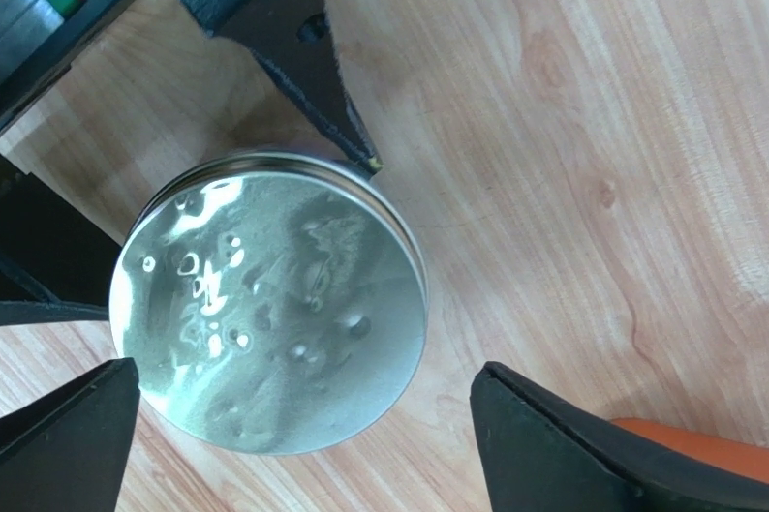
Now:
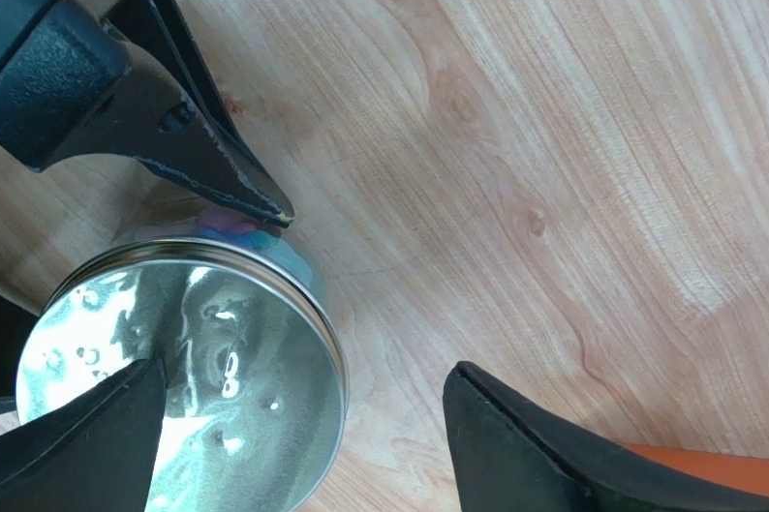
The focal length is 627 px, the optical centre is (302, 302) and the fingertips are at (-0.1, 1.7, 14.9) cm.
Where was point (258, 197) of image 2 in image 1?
[357, 135]
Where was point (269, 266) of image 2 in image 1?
[371, 193]
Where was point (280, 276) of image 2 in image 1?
[381, 204]
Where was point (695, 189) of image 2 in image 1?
[767, 176]
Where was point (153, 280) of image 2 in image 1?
[256, 191]
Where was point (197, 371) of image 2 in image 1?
[287, 286]
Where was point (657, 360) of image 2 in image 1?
[705, 344]
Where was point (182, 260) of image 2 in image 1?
[288, 174]
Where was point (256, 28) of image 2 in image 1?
out of view
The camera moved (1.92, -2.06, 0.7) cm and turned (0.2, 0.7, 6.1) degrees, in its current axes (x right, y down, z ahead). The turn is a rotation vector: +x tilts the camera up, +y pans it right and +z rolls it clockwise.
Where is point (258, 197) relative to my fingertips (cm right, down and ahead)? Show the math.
In image 1: (357, 135)
Lens distortion: small
Without the rotation = (357, 135) rotated by (-0.2, -0.7, -6.1) degrees = (331, 133)
Disparity in x = 331 − 258 = 73 px
Pixels from centre = 331 − 302 = 29 px
Depth = (focal length × move right − pixels from centre × move ahead) ÷ disparity = (627 × 1.92 − 29 × 0.7) ÷ 73 = (1203.84 − 20.3) ÷ 73 = 1183.54 ÷ 73 = 16.2 cm
Right of the camera = (x − centre x) × depth ÷ focal length = (258 − 302) × 16.2 ÷ 627 = -1.1 cm
Down from the camera = (y − centre y) × depth ÷ focal length = (197 − 302) × 16.2 ÷ 627 = -2.7 cm
From the fingertips = (right, down, depth) − fingertips = (-1.1, -2.7, 16.2) − (-0.1, 1.7, 14.9) = (-1.0, -4.4, 1.3) cm
Would closing now pinch that exact spot? no
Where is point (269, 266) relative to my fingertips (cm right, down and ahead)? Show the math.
In image 1: (371, 193)
Lens distortion: small
Without the rotation = (371, 193) rotated by (-0.2, -0.7, -6.1) degrees = (351, 189)
Disparity in x = 351 − 269 = 82 px
Pixels from centre = 351 − 302 = 49 px
Depth = (focal length × move right − pixels from centre × move ahead) ÷ disparity = (627 × 1.92 − 49 × 0.7) ÷ 82 = (1203.84 − 34.3) ÷ 82 = 1169.54 ÷ 82 = 14.3 cm
Right of the camera = (x − centre x) × depth ÷ focal length = (269 − 302) × 14.3 ÷ 627 = -0.8 cm
Down from the camera = (y − centre y) × depth ÷ focal length = (266 − 302) × 14.3 ÷ 627 = -0.8 cm
From the fingertips = (right, down, depth) − fingertips = (-0.8, -0.8, 14.3) − (-0.1, 1.7, 14.9) = (-0.7, -2.5, -0.6) cm
Would closing now pinch that exact spot? no
